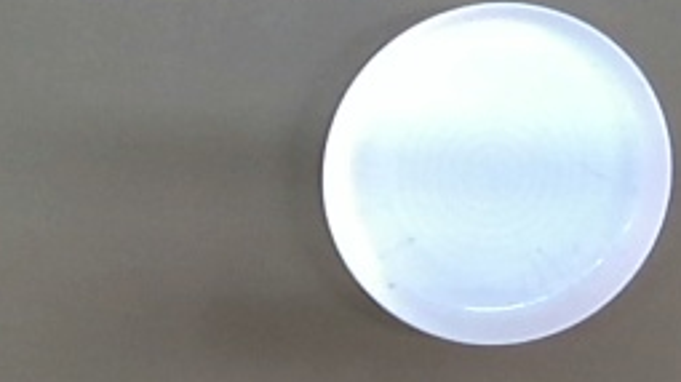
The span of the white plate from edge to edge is eighteen centimetres.
